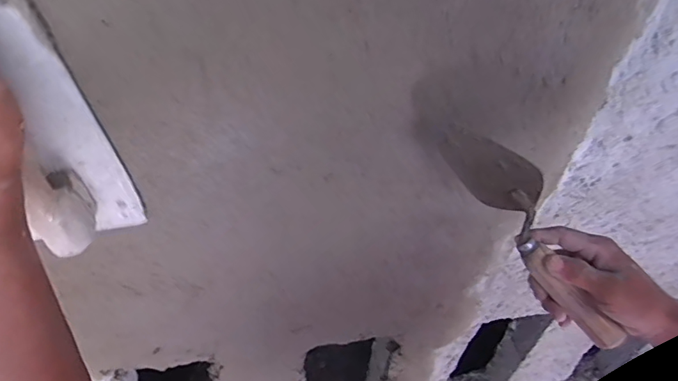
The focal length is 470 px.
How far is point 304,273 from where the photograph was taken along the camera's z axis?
2.120 ft

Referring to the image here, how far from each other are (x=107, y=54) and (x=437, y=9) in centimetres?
28.9

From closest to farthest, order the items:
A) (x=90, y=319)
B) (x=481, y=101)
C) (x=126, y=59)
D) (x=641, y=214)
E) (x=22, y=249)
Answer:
1. (x=22, y=249)
2. (x=126, y=59)
3. (x=481, y=101)
4. (x=90, y=319)
5. (x=641, y=214)

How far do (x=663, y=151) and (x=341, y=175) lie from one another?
18.16 inches

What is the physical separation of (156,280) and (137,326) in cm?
11.3

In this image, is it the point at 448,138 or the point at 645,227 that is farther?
the point at 645,227

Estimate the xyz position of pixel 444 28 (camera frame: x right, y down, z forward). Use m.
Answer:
(0.098, -0.150, 0.434)

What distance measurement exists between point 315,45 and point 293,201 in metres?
0.20

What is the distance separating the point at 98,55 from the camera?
0.39m

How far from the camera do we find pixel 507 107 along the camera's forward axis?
510mm

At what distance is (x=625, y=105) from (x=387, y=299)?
16.68 inches

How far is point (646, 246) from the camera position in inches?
32.75

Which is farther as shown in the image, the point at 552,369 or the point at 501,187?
the point at 552,369

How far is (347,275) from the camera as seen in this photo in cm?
67.0

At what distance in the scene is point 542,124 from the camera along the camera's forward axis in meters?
0.54

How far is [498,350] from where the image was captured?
1.19 metres

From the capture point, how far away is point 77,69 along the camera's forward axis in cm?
39.7

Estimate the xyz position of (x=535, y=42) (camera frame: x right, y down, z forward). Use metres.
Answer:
(0.193, -0.146, 0.461)

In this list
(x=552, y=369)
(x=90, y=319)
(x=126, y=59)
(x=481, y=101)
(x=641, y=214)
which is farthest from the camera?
(x=552, y=369)

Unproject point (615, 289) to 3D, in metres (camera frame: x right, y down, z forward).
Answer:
(0.253, 0.090, 0.429)

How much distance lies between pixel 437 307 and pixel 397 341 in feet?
0.39

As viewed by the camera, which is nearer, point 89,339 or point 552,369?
point 89,339

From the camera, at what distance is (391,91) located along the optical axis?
18.57 inches
